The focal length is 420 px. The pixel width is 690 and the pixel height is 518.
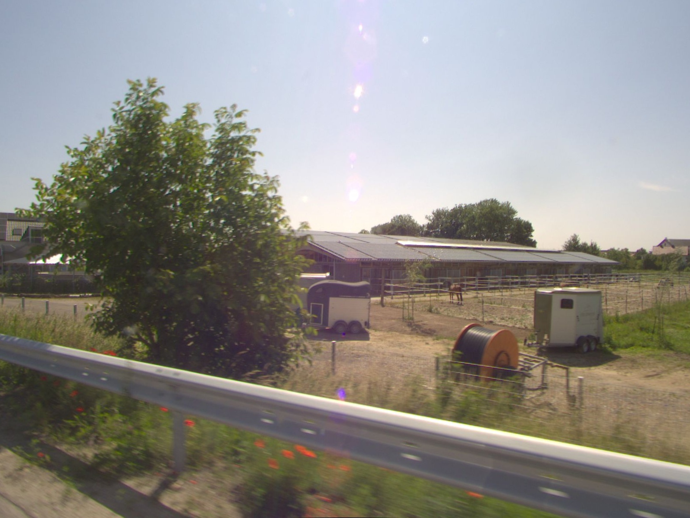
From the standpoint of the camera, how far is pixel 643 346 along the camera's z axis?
20865 mm

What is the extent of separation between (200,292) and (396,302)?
101 feet

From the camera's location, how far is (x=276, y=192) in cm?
850

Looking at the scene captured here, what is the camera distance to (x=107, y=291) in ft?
25.4

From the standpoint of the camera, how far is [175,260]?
692cm

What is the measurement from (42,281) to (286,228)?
44.3 meters

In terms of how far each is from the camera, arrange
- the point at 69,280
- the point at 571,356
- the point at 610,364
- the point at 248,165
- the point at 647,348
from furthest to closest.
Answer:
1. the point at 69,280
2. the point at 647,348
3. the point at 571,356
4. the point at 610,364
5. the point at 248,165

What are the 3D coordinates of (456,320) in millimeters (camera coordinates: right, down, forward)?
(6863, 3663, 26200)

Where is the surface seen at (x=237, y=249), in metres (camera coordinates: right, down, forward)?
(-1.87, -0.16, 7.34)

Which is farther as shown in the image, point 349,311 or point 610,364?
point 349,311

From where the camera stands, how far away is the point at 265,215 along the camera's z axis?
8134mm

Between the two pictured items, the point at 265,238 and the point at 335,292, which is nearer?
the point at 265,238

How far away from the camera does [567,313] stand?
18.5 metres

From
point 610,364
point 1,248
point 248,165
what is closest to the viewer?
point 248,165

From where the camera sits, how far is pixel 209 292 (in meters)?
6.17

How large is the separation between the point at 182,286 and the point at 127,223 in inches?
50.8

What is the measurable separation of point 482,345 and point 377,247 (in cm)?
3985

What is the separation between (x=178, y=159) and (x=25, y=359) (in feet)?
11.8

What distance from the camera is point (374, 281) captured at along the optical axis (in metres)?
49.2

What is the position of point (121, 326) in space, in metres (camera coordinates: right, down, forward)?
(-4.11, 1.20, 7.74)

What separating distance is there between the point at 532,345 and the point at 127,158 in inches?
672

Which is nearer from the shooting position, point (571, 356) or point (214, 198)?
point (214, 198)

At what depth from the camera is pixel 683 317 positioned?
31.3 meters
